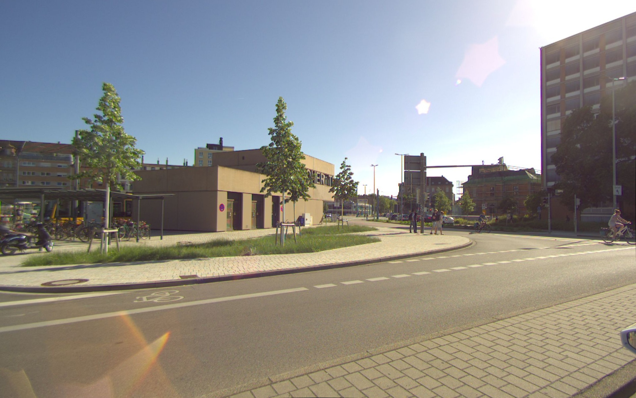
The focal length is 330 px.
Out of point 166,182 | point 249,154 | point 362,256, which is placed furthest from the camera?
point 249,154

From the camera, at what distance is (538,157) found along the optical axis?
242 feet

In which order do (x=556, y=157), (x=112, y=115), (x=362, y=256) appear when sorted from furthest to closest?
(x=556, y=157) → (x=112, y=115) → (x=362, y=256)

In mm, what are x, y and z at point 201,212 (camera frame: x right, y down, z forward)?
(-8646, 785, 23669)

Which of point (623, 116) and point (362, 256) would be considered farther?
point (623, 116)

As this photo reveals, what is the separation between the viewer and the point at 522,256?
10.2 m

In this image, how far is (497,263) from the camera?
29.7ft

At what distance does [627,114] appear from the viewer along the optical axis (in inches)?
1593

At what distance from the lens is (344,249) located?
12138 mm

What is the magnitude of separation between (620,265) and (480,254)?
3.48 m

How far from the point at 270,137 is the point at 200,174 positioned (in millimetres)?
12376

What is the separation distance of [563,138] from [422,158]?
111 ft

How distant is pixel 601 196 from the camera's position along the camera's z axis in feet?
145

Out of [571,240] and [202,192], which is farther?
[202,192]

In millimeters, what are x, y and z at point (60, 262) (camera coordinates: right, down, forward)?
(-7658, 1738, 9603)

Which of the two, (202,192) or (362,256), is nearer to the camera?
(362,256)

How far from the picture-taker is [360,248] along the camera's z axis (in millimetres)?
12153

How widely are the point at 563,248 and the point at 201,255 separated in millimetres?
13689

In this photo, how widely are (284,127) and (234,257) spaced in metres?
5.94

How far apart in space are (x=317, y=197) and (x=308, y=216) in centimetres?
389

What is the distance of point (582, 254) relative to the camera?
1085cm

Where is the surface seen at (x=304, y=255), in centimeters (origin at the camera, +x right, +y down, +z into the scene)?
(-52, 165, 1031)

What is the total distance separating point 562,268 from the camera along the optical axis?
815 cm
